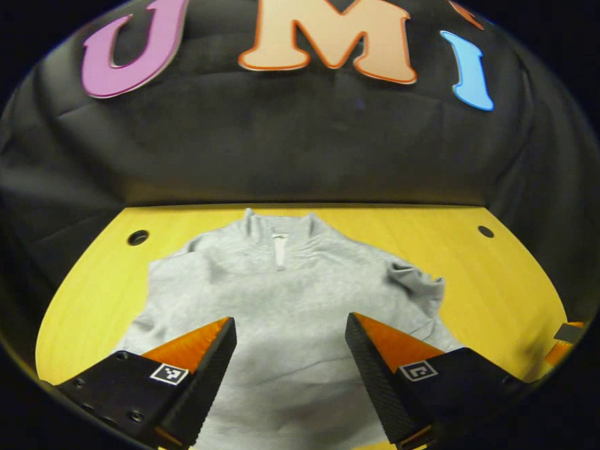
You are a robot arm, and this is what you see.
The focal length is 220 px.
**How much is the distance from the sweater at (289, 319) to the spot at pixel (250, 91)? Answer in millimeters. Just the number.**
406

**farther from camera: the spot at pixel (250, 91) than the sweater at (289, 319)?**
yes

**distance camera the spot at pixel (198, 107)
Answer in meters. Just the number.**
0.311

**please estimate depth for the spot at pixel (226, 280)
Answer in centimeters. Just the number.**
28.3

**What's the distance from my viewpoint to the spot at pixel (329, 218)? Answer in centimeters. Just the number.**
45.8

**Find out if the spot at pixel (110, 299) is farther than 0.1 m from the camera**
yes

